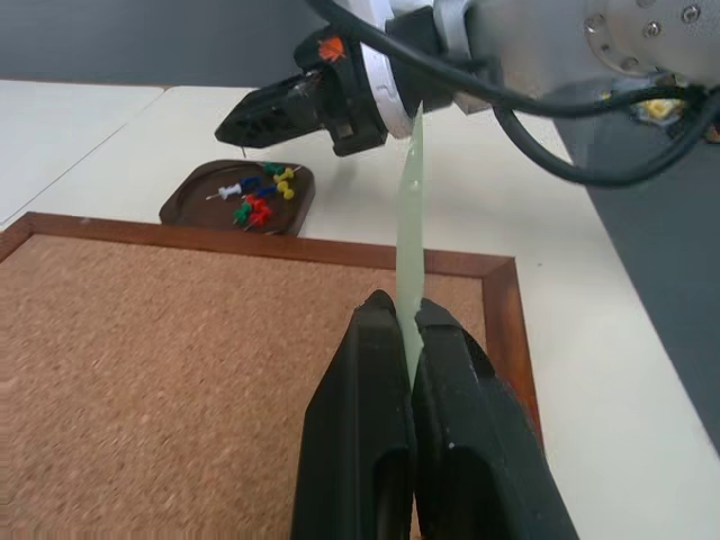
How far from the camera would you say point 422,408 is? I'd say 2.4 inches.
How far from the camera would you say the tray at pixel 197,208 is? I'd say 11.1 inches.
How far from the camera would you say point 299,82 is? I'd say 8.5 inches.
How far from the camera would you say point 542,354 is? I'd say 8.2 inches.
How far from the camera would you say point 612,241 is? I'd say 10.9 inches.
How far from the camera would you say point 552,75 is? I'd say 7.1 inches.
